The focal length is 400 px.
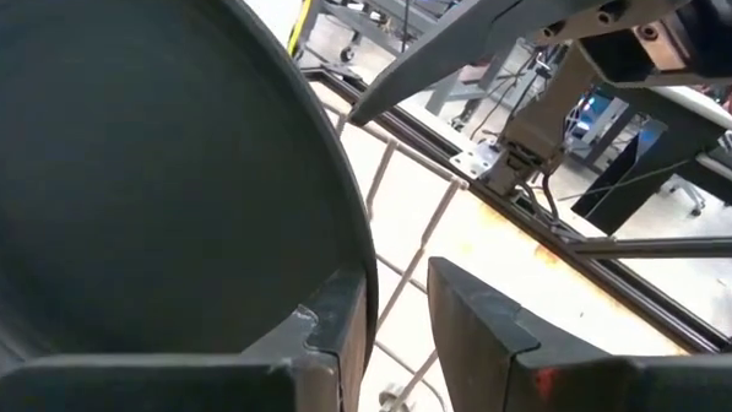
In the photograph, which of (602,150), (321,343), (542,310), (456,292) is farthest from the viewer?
(602,150)

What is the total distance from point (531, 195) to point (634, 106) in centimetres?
53.1

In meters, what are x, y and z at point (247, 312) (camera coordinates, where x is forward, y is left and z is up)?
(0.135, 0.041, -0.036)

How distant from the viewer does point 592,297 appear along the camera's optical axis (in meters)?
0.528

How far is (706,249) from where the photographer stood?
47.6cm

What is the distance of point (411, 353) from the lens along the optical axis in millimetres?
340

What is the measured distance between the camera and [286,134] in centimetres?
11.1

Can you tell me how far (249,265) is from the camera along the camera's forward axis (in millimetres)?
129

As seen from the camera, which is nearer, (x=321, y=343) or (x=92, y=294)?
(x=321, y=343)

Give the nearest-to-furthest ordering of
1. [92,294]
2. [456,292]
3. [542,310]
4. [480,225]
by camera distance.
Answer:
1. [456,292]
2. [92,294]
3. [542,310]
4. [480,225]

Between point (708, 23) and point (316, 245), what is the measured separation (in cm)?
13.1

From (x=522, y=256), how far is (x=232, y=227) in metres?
0.491

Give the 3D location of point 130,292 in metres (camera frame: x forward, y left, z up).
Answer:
(0.140, 0.084, -0.031)

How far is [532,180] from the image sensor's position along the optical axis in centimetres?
62.9

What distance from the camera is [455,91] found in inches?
96.59

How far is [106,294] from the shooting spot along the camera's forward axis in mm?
142

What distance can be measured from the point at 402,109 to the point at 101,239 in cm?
65.3

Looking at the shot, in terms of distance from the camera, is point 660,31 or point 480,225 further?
point 480,225

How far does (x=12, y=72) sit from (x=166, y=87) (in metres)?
0.049

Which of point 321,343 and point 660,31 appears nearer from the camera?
point 321,343

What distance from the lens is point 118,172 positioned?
0.126m

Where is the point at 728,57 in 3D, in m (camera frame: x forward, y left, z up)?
(0.113, -0.103, 0.042)

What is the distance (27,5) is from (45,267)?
8.7 centimetres
